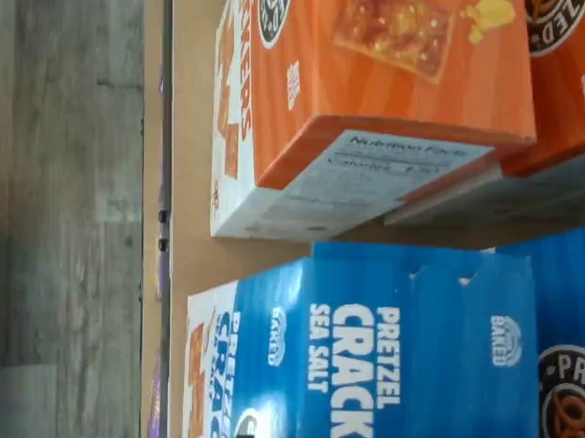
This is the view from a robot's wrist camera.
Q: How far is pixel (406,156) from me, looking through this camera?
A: around 0.182m
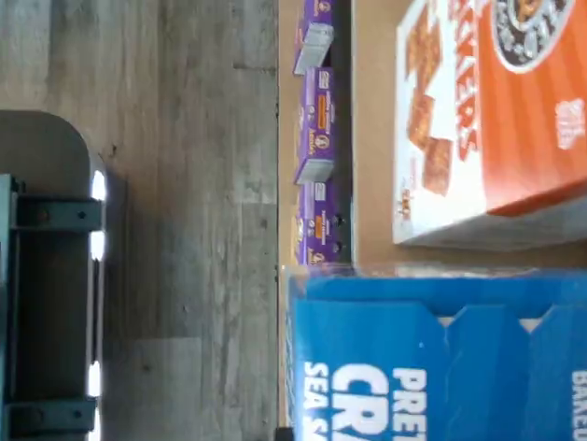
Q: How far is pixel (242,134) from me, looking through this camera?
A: around 1.076m
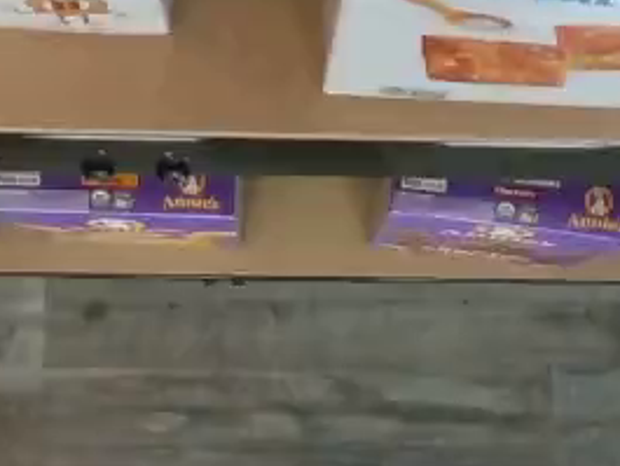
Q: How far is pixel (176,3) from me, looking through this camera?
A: around 0.328m
